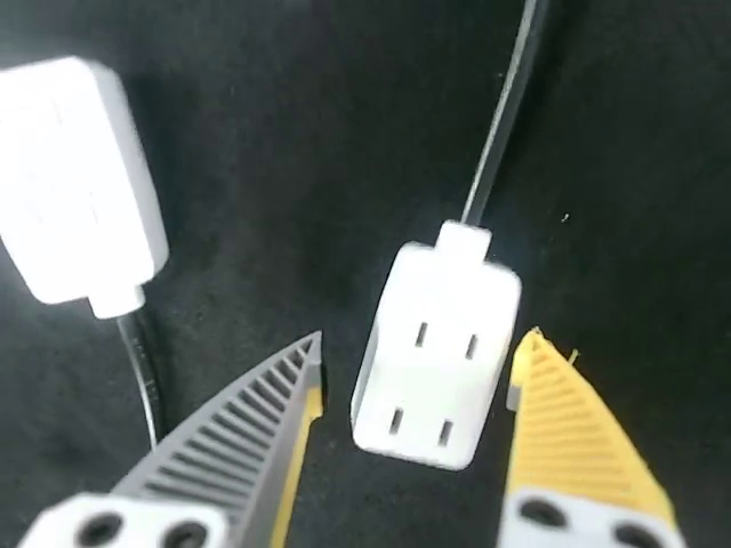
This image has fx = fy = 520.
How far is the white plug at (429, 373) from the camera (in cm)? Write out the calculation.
Real size ~ 5.6 cm
Edge pixels: (406, 459), (470, 228)
Apparent size = sqrt((470 - 406)**2 + (459 - 228)**2) = 240 px
Distance from the camera = focal length * real size / apparent size = 520 * 5.6 / 240 = 12.1 cm
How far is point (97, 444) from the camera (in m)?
0.15
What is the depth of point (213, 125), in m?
0.13
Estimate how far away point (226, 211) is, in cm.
13.5
